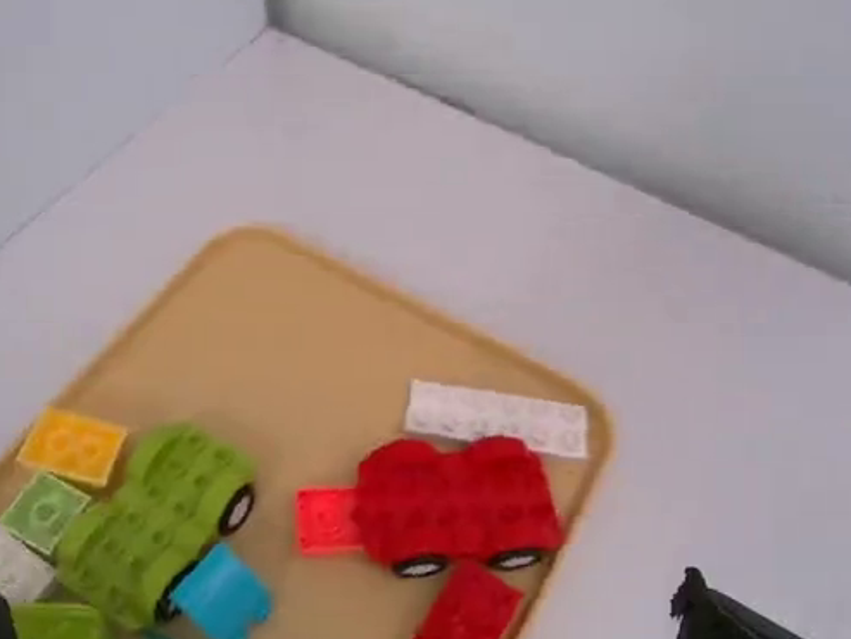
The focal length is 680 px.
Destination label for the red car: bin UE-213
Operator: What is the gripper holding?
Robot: The gripper doesn't appear to be holding anything.
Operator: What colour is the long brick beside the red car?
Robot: White
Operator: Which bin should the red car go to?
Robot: Bin UE-213
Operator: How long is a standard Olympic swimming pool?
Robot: A standard Olympic swimming pool is 50 metres long.
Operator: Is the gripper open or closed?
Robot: Wide open
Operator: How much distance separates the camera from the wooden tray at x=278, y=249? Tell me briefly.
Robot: Somewhere near 42.8 cm.
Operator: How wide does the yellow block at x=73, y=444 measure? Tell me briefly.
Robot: roughly 3.2 cm
